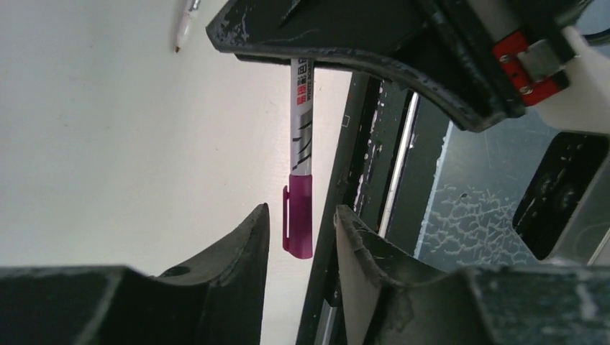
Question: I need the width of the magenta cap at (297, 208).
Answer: In reality, the magenta cap at (297, 208) is 1.4 cm wide.

